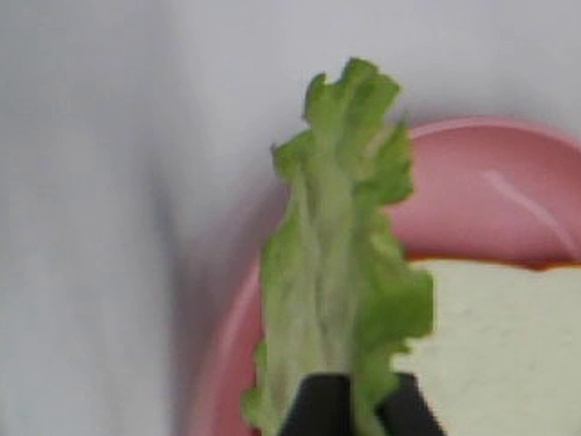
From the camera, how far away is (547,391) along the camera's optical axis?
0.306 metres

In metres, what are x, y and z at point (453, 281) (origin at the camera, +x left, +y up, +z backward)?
(-0.054, -0.021, -0.291)

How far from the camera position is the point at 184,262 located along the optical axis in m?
0.282

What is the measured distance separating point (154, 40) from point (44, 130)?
0.146 feet

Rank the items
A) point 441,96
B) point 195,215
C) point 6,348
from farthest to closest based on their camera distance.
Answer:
point 441,96 → point 195,215 → point 6,348

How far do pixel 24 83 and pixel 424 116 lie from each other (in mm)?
139

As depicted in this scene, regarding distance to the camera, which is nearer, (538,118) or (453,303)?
(453,303)

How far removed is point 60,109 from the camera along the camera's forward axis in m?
0.269

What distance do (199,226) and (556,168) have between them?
0.430 ft

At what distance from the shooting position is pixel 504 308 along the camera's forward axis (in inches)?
11.76

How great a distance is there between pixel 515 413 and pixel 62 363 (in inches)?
5.85

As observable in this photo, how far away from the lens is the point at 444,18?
1.079 ft

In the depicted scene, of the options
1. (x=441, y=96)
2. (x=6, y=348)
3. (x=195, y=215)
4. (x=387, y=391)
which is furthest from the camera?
(x=441, y=96)

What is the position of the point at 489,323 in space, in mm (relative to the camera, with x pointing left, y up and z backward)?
(-67, -36, -297)

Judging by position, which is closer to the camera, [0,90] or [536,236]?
[0,90]

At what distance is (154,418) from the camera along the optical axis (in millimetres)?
275

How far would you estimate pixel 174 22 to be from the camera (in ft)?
0.935

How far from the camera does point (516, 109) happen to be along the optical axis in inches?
13.43

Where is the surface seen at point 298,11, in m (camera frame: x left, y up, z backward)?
(-0.003, 0.071, -0.303)

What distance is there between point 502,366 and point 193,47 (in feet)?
0.484

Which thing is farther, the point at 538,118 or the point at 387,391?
the point at 538,118

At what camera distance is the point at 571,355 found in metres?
0.311

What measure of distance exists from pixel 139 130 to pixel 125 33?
30mm
